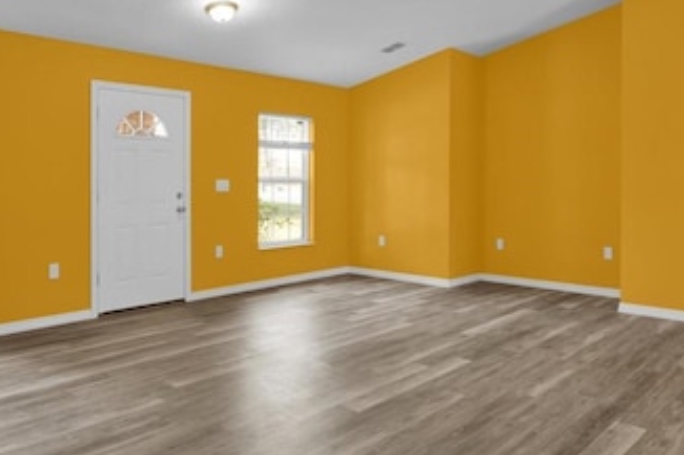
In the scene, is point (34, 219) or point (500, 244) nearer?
point (34, 219)

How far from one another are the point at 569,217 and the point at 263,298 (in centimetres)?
337

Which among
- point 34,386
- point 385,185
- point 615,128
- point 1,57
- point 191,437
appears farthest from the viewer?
point 385,185

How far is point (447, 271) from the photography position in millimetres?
6842

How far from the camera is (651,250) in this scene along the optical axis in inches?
217

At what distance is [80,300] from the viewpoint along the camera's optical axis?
524 centimetres

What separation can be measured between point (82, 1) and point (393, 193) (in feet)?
13.7

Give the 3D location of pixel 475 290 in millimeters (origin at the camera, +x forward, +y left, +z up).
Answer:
(6760, -1426, -653)

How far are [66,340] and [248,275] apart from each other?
2379mm

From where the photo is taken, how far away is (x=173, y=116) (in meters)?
5.84

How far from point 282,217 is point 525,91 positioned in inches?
124

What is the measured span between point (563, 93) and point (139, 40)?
14.6 feet

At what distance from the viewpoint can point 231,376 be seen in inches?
149

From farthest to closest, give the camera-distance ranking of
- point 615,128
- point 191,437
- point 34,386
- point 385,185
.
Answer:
point 385,185 > point 615,128 > point 34,386 > point 191,437

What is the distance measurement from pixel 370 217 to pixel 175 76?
3044 mm

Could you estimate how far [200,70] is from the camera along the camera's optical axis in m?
6.02

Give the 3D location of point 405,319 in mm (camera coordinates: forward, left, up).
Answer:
(5368, -539, -772)

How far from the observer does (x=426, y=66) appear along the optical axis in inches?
272

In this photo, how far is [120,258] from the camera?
553cm

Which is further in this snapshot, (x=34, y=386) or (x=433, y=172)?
(x=433, y=172)

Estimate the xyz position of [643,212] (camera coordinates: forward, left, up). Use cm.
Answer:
(554, -265, 15)

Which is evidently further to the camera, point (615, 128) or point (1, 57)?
point (615, 128)

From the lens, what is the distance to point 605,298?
250 inches
